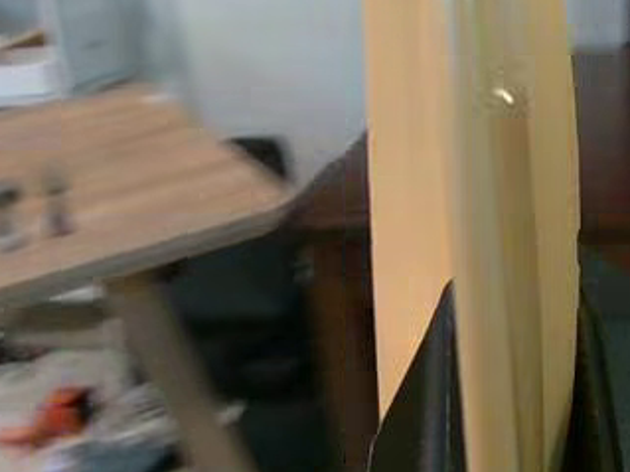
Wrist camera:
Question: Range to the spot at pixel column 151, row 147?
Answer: ~837mm.

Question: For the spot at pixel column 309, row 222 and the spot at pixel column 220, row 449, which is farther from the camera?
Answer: The spot at pixel column 220, row 449.

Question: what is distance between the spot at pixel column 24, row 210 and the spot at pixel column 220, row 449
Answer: ~296mm.

